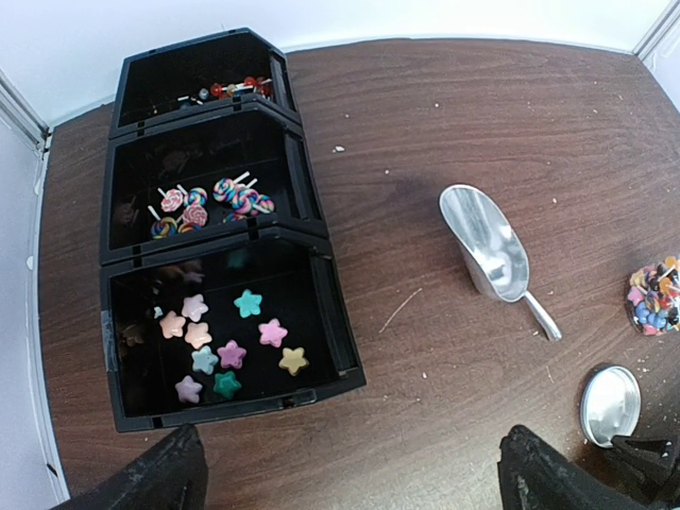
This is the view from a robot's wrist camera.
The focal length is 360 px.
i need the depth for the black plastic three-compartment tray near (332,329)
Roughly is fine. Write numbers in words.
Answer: Two hundred sixty millimetres
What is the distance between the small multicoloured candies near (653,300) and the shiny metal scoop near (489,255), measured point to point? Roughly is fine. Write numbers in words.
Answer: Two hundred seven millimetres
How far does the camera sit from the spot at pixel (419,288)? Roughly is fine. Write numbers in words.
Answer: Three hundred eighteen millimetres
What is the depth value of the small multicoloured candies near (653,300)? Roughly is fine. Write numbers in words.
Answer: Two hundred eighty-five millimetres
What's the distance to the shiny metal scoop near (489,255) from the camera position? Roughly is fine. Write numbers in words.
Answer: Three hundred four millimetres
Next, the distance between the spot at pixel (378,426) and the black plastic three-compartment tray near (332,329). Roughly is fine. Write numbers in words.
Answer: Ninety-six millimetres
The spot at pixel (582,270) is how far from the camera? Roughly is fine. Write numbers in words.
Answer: Three hundred thirty-eight millimetres
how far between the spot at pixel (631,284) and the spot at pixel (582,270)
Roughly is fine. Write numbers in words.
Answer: Seventy-five millimetres
